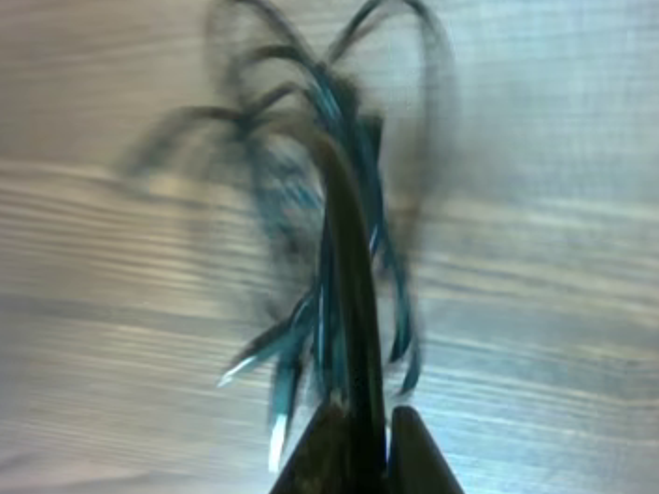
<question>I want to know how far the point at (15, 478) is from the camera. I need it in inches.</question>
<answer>roughly 14 inches</answer>
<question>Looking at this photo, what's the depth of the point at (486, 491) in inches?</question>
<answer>roughly 12 inches</answer>
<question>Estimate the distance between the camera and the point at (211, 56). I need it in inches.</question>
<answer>roughly 11 inches</answer>
